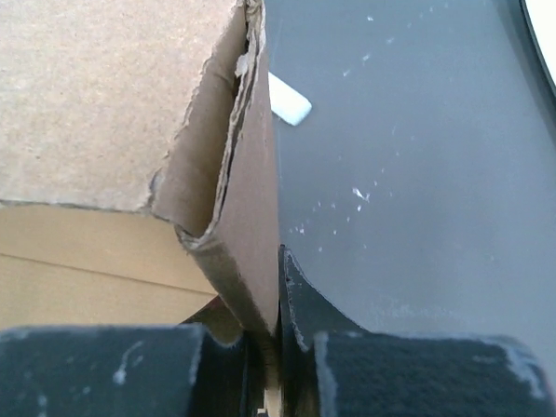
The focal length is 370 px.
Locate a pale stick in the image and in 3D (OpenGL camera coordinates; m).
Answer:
(288,100), at (0.008, 0.082, -0.276)

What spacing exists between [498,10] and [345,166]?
0.651 ft

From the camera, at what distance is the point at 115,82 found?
6.9 centimetres

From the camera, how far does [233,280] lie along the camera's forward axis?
0.229 feet

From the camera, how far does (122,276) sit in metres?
0.221

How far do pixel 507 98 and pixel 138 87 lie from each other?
298mm

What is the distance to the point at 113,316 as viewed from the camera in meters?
0.213

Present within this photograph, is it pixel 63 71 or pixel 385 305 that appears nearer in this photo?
pixel 63 71

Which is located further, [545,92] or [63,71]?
[545,92]

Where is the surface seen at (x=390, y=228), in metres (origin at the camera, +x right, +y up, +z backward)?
(0.078, -0.014, -0.250)

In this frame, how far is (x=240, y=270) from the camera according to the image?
0.230 feet

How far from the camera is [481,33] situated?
0.978 ft

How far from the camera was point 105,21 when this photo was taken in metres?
0.079

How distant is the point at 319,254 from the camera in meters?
0.248

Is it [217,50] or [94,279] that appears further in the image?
[94,279]

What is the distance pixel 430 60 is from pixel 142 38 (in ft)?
0.916

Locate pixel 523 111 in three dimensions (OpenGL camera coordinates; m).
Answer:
(0.187, 0.074, -0.271)

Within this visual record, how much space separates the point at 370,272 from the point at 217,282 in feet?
0.622
